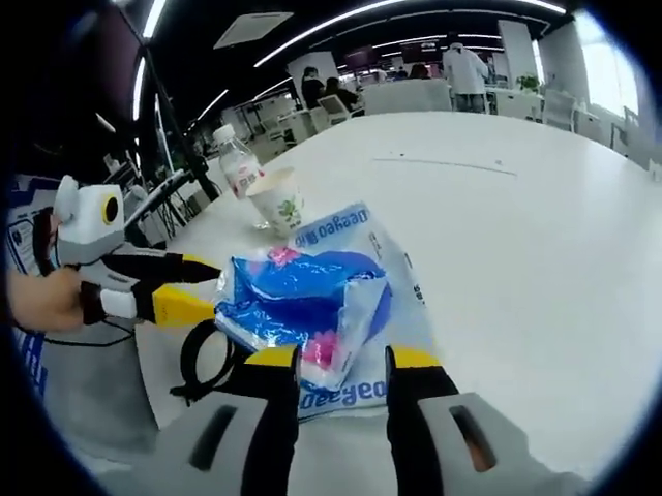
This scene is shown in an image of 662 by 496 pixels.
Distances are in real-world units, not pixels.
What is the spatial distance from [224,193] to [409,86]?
0.95m

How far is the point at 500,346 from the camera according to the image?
117 mm

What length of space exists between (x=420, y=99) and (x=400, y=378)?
112.4 cm

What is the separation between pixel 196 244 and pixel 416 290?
1.453 ft

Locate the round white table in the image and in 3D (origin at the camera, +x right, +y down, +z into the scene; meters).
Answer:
(517, 239), at (0.188, -0.013, 0.177)

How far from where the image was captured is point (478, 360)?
0.386 ft

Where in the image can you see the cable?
[208, 358]

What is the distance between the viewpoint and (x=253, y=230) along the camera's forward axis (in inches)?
13.56

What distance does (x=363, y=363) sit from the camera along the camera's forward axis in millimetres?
136

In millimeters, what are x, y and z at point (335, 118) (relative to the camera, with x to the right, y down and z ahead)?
(-84, -1890, 2693)

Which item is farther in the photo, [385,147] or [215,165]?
[215,165]

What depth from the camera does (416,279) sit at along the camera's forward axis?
0.557 ft

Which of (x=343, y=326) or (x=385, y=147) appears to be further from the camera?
(x=385, y=147)

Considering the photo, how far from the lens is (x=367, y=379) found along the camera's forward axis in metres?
0.12

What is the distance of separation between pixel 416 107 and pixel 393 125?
376mm

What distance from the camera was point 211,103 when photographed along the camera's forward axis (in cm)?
362.9

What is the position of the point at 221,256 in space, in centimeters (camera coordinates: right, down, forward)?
(-19.5, 1.0, 31.7)

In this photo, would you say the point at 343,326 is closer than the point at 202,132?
Yes

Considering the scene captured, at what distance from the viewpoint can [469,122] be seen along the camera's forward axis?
1.724 feet
